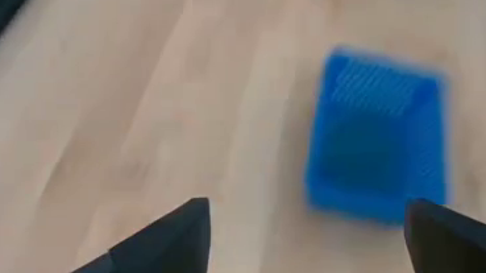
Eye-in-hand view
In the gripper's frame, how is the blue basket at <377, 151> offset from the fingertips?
Right: 88 mm, down: 80 mm, forward: 276 mm
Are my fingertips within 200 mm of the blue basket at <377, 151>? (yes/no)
No
